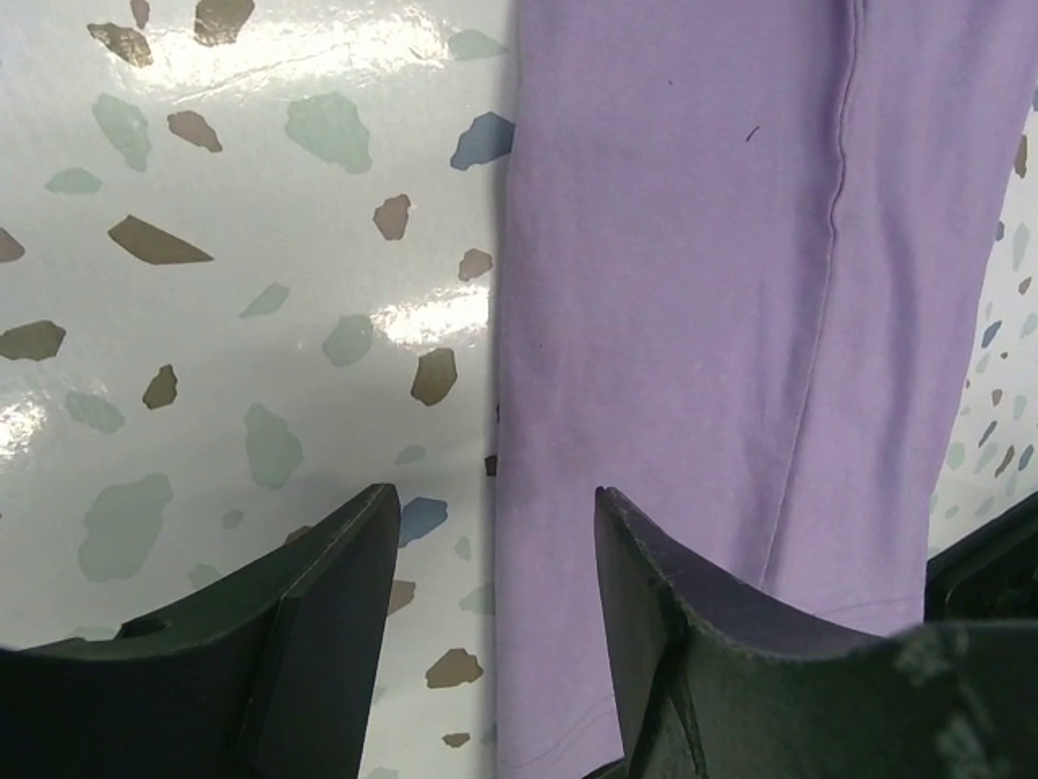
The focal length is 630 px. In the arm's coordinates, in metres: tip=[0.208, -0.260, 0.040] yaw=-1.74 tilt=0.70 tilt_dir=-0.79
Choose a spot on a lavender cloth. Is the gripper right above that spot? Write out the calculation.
Lavender cloth: pixel (758, 185)
Going straight down, the gripper lands at: (445, 451)
Gap right in the picture ≈ 0.108 m
Gap up in the picture ≈ 0.073 m
Picture right, in the arm's axes = (cos(yaw), sin(yaw)) = (cos(-1.74), sin(-1.74)) = (-0.168, -0.986)
Picture up, in the arm's axes = (-sin(yaw), cos(yaw)) = (0.986, -0.168)
Move = gap right × picture right + gap up × picture up = 0.108 × (-0.168, -0.986) + 0.073 × (0.986, -0.168) = (0.054, -0.119) m
Target = tip + move = (0.208, -0.260) + (0.054, -0.119) = (0.262, -0.379) m
Length of the move = √(0.054² + (-0.119)²) = 0.131 m
Lined up (within 0.02 m)? 0.131 ≥ 0.02, so no
